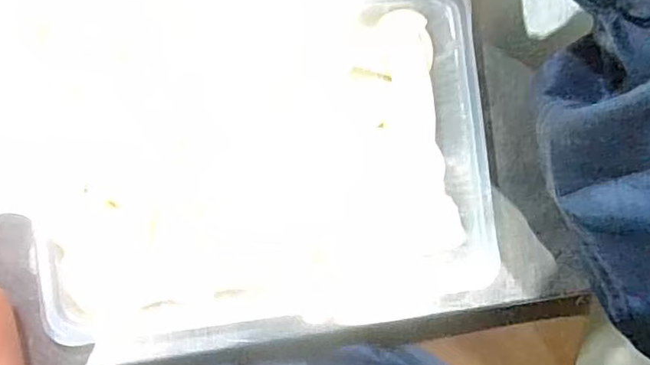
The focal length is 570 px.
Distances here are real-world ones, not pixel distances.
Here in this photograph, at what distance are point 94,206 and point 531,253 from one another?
218mm

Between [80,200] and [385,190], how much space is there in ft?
0.49

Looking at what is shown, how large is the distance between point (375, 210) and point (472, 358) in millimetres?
162

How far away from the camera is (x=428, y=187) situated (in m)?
0.30

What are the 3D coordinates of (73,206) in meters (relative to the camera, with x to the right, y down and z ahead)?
(-0.108, 0.011, 0.234)

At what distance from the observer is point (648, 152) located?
22.4cm

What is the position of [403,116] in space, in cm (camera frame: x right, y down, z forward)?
(3.7, -3.2, 28.5)

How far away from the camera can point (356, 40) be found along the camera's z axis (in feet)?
0.92

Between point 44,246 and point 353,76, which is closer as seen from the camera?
point 44,246

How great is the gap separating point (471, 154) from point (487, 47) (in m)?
0.06

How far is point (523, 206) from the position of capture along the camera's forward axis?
0.31m

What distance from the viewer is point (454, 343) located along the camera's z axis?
1.301ft

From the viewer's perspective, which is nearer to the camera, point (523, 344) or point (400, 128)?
point (400, 128)

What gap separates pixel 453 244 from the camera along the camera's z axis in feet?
1.00

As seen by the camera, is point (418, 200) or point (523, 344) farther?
point (523, 344)

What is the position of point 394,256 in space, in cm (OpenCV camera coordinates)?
(3.5, 3.9, 30.2)

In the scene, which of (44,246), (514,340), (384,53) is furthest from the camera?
(514,340)

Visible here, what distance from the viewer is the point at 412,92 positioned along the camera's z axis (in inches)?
11.17

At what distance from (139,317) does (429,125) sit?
0.547ft

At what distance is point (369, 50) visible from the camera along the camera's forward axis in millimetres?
279

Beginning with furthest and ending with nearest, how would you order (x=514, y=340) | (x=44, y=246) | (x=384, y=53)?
(x=514, y=340), (x=384, y=53), (x=44, y=246)

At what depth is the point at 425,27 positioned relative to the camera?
28.3cm

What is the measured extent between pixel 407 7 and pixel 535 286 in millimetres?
157
